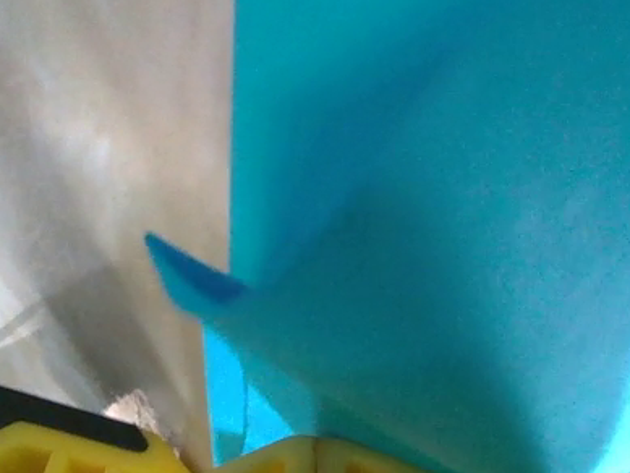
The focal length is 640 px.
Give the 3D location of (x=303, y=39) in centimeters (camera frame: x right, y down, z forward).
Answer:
(-0.1, -2.1, 6.7)

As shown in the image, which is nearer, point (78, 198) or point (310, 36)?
point (310, 36)

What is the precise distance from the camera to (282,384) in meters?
0.09

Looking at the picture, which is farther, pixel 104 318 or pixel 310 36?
pixel 104 318

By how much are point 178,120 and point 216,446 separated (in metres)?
0.06

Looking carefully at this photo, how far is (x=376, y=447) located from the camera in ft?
0.28

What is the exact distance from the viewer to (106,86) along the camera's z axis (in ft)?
0.34

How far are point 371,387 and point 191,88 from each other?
4.6 cm

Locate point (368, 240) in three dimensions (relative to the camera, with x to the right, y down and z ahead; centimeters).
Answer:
(0.6, 0.0, 7.0)

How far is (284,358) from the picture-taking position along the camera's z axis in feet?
0.29

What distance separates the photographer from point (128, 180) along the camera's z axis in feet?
0.36

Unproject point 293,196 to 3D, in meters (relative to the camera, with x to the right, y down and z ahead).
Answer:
(-0.003, -0.005, 0.077)

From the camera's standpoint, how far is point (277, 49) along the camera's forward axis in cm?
7.0

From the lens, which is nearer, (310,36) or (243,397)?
(310,36)

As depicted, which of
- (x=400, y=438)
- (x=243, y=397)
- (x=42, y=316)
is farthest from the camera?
(x=42, y=316)

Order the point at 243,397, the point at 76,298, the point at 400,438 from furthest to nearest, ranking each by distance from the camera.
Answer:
the point at 76,298, the point at 243,397, the point at 400,438

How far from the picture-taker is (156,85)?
92 millimetres

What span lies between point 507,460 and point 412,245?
25 mm

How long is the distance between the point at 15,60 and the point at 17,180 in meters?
0.04

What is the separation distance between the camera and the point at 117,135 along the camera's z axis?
0.351ft

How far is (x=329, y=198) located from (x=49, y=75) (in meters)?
0.07

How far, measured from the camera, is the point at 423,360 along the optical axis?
7.1cm

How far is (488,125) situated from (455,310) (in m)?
0.02
